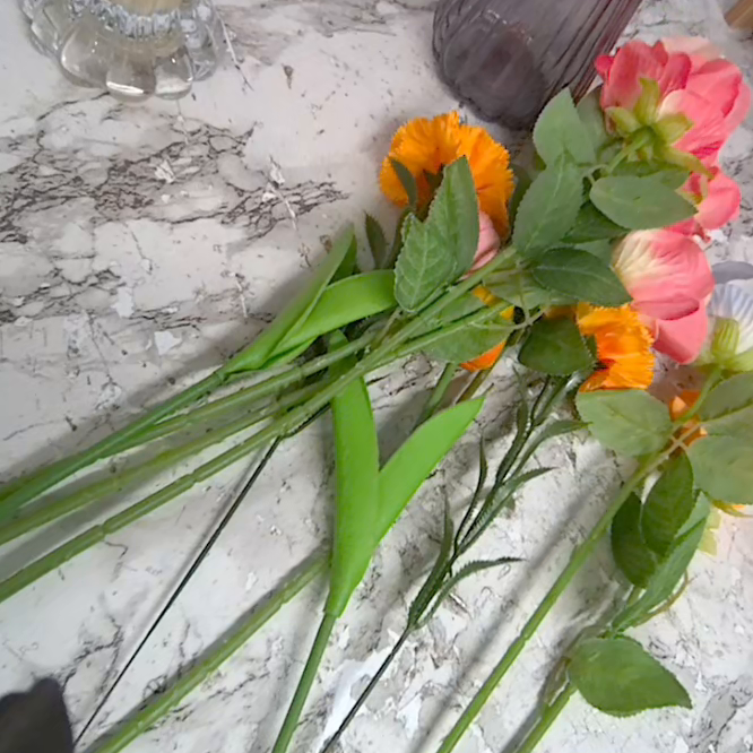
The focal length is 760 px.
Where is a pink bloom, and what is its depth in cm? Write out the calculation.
Position in the image: (659, 262)
Endpoints: (643, 231), (702, 343)
Size in pixels = √((702 - 643)² + (343 - 231)²) = 127 px
True size ≈ 6.2 cm
Distance = focal length · true size / size in pixels = 760 · 6.2 / 127 = 37.1 cm
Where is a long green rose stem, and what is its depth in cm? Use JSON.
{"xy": [591, 545], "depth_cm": 36.2}
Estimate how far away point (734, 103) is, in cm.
41.3
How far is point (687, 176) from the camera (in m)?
0.395
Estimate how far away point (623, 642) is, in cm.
33.6
